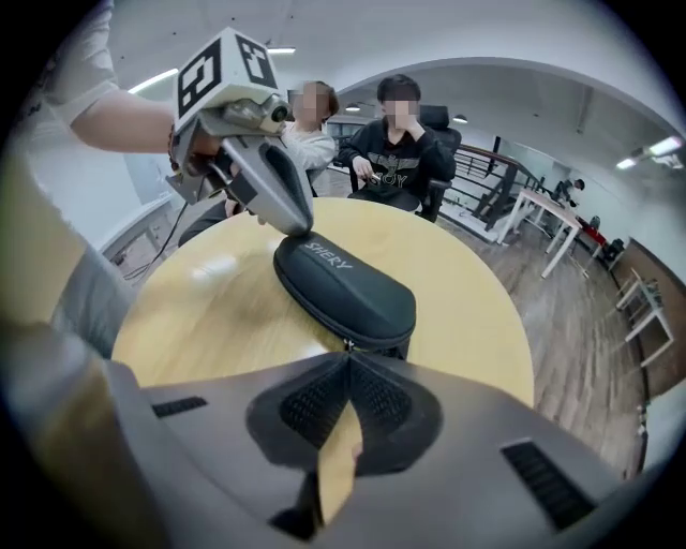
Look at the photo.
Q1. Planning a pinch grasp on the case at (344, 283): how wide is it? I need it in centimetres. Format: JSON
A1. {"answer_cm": 6.1}

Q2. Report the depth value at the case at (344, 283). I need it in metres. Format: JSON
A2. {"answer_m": 0.126}

